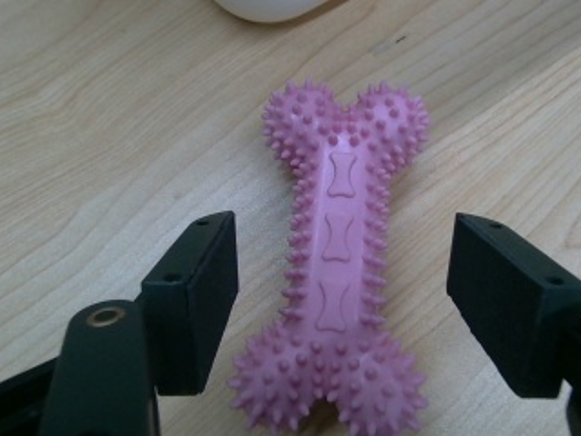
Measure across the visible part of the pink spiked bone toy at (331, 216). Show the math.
Physical span ≈ 9.3 cm
Edges: (327, 398), (334, 102)
Span in the image = √((334 − 327)² + (398 − 102)²) = 296 px
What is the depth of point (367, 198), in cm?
12.4
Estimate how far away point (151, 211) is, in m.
0.155
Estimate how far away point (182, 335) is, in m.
0.072
